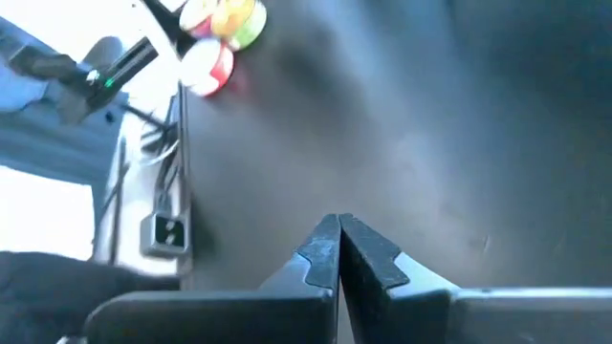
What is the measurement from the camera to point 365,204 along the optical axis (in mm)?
283

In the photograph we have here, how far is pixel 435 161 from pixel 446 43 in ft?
0.414

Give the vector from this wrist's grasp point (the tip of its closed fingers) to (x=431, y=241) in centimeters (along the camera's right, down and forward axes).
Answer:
(8.4, 3.6, 13.6)

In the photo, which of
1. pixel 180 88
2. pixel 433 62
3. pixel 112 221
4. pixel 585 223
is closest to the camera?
pixel 585 223

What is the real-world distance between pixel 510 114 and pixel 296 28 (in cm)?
29.9

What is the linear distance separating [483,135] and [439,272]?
0.386ft

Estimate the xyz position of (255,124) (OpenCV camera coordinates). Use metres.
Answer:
(-0.072, -0.061, 0.398)

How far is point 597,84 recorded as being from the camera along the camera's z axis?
228mm

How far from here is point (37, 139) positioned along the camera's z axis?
173.5 centimetres

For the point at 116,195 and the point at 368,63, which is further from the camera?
the point at 116,195

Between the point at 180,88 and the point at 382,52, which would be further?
the point at 180,88

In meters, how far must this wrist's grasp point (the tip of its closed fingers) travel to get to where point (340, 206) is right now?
0.187

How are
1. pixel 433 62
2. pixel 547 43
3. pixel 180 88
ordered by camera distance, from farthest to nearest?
pixel 180 88, pixel 433 62, pixel 547 43

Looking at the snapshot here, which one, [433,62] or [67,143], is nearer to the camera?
[433,62]

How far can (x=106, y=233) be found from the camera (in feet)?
5.712

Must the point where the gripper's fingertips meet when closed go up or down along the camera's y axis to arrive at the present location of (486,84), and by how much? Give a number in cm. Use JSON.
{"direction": "up", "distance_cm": 9.5}

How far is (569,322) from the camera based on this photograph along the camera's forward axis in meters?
0.035

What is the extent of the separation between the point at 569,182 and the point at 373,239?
0.211 meters

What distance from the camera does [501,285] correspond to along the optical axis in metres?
0.213

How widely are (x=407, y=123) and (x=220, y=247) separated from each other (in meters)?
0.241

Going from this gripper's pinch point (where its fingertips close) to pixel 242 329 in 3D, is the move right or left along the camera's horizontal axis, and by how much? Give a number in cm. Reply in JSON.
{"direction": "left", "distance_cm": 1.8}

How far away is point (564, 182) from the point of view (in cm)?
21.6

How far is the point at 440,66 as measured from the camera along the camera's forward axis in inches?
11.74

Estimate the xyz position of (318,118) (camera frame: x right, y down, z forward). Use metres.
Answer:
(0.008, -0.060, 0.349)

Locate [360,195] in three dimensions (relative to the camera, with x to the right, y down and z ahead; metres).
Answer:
(0.046, 0.021, 0.289)

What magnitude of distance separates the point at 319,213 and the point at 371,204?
5.3 centimetres

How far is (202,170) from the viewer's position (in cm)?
41.7
